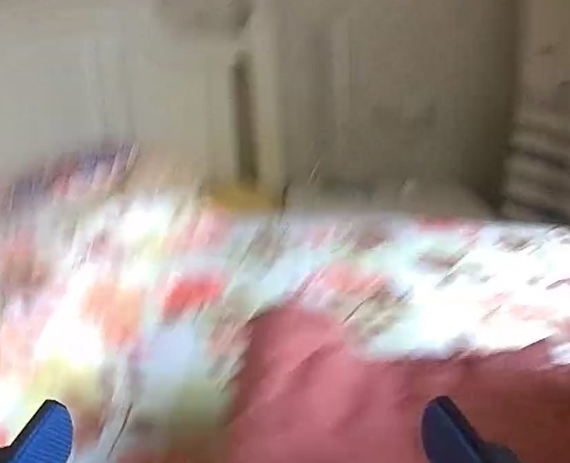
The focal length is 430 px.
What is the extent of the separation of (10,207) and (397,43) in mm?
1046

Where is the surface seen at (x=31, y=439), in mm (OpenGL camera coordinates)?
(-60, -48, -78)

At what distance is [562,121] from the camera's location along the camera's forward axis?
832 millimetres

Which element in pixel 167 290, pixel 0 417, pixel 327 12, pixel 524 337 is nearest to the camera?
pixel 0 417

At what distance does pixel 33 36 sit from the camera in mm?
1068

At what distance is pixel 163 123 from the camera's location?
1.182 m

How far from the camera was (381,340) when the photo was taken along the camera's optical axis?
0.334m

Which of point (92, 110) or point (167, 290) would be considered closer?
point (167, 290)

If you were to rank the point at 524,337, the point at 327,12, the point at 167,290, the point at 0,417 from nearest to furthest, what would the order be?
the point at 0,417
the point at 524,337
the point at 167,290
the point at 327,12

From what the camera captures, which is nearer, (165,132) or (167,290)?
(167,290)

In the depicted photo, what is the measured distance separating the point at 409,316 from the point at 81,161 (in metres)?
0.896

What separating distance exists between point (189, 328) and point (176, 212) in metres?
0.231

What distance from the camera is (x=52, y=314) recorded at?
320 millimetres

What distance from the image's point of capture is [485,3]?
102.1 centimetres

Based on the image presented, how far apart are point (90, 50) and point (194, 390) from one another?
1164 mm

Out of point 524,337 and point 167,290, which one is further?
point 167,290

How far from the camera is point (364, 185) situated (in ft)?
3.881

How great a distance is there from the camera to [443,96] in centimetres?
115.1

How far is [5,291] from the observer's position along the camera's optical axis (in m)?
0.329

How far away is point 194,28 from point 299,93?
352mm

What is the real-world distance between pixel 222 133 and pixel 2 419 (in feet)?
3.452

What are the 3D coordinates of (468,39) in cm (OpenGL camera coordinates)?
(54.1, 57.0, -107.4)

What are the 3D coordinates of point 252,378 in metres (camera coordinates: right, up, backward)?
(-0.016, -0.072, -0.200)
